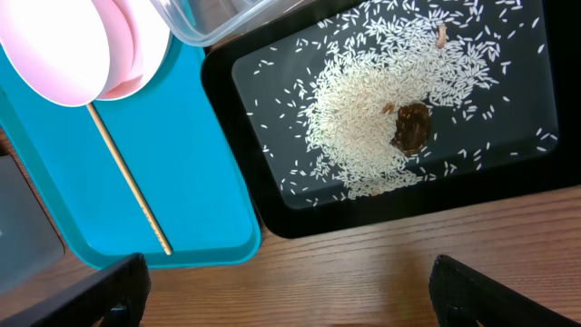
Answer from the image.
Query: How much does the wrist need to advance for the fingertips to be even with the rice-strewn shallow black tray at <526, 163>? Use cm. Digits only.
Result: 15.3
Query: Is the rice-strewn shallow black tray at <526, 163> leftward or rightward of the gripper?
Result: right
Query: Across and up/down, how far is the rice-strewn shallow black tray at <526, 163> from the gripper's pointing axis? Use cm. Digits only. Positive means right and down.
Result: [20.0, 3.3]
